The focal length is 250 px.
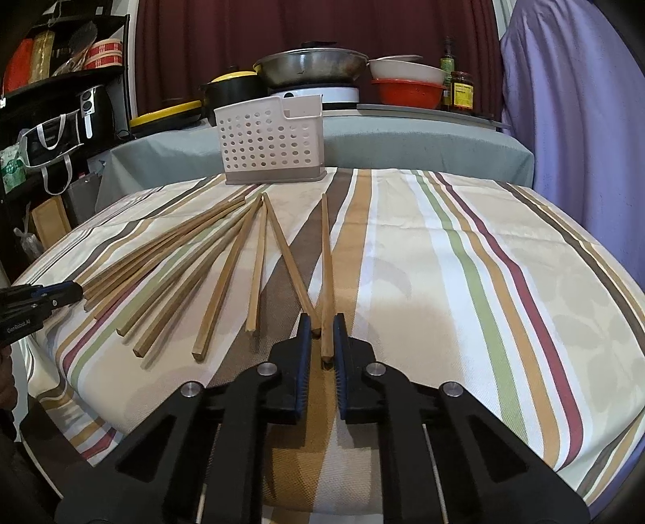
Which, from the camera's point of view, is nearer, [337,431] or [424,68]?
[337,431]

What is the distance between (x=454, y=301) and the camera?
0.14 m

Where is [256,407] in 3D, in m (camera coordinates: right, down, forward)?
(-0.019, 0.042, 0.060)

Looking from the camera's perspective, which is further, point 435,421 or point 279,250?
point 279,250

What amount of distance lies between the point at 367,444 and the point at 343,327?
2.15 inches

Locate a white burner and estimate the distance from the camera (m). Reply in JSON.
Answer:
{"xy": [339, 94], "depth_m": 0.524}

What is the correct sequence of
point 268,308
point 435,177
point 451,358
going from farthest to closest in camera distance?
1. point 435,177
2. point 268,308
3. point 451,358

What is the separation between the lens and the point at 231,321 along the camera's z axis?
14.1 cm

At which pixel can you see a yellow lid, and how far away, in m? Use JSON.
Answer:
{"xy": [233, 75], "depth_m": 0.571}

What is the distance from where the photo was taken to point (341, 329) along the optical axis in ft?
0.36

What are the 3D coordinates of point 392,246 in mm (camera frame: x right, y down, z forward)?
(59, -11, 202)

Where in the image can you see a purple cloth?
[573, 113]

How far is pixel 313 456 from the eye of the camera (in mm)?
75

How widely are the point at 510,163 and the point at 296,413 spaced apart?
620 millimetres

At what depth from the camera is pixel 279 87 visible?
0.53 metres

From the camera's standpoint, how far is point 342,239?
216 mm

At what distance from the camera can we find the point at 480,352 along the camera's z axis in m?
0.11

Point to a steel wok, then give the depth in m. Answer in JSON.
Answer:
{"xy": [313, 65], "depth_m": 0.458}

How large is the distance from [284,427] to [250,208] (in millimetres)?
246

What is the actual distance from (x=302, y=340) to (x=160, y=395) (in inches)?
3.31

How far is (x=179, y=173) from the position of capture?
597 millimetres

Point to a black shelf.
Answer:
[61, 87]
